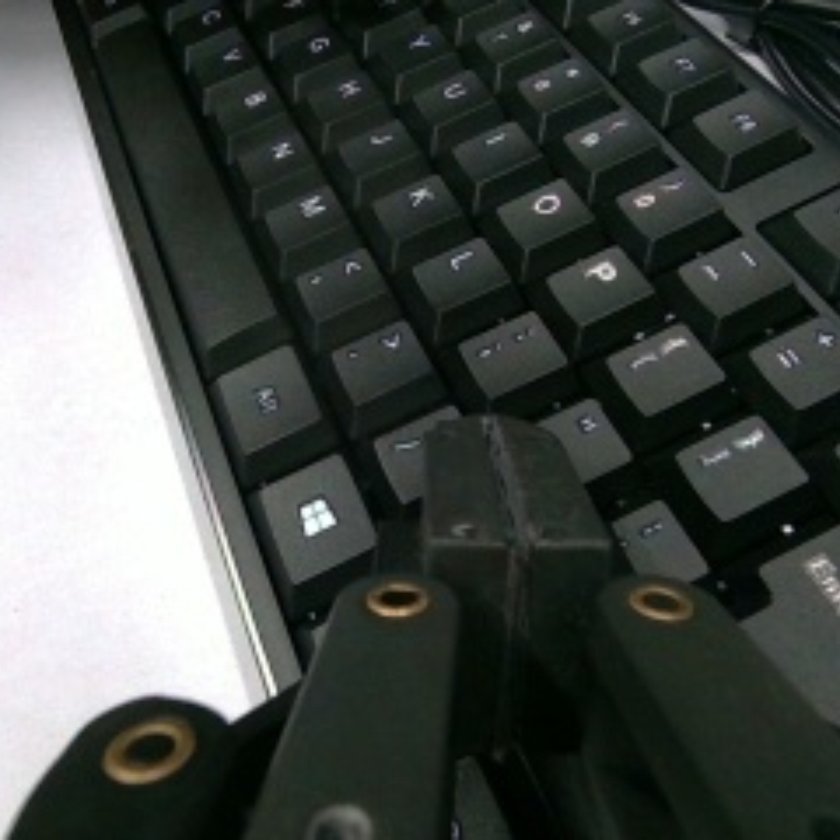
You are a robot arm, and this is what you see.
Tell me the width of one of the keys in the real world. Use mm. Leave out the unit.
17
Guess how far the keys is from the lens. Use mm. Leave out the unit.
134
